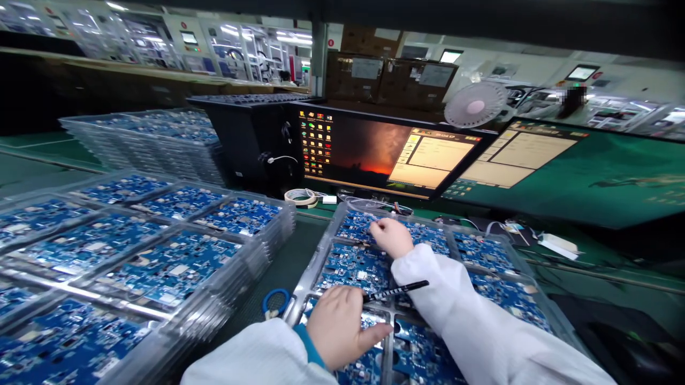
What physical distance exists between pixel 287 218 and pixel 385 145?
1.102 feet

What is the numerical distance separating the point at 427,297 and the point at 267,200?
40.7 cm

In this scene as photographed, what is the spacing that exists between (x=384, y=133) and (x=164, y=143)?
0.616 metres

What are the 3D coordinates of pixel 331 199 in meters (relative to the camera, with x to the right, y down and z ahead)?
(-0.062, 0.032, 0.589)

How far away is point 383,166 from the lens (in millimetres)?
476

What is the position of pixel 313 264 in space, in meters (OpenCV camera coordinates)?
(-0.072, 0.195, 0.345)

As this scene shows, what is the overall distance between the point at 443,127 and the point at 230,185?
2.159 ft

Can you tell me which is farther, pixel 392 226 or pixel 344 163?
pixel 344 163

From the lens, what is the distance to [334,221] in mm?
438

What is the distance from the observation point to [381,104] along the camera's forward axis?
28.54 inches

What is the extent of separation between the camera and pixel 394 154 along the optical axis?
43.5 cm

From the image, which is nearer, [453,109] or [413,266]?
[413,266]

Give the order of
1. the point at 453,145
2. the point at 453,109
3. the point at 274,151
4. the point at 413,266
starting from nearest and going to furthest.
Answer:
1. the point at 413,266
2. the point at 453,109
3. the point at 453,145
4. the point at 274,151

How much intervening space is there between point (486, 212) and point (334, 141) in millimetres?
624

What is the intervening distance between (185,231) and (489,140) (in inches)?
26.21

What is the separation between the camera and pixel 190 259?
273 mm

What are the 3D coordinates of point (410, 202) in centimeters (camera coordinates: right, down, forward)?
(23.0, 5.3, 64.0)

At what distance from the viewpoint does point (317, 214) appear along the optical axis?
53.9cm

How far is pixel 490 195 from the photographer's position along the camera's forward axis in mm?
510

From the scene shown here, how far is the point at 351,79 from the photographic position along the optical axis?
0.667 metres

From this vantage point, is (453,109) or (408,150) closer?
(453,109)

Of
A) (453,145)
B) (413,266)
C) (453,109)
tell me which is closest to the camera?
(413,266)

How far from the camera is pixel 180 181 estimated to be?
1.488ft
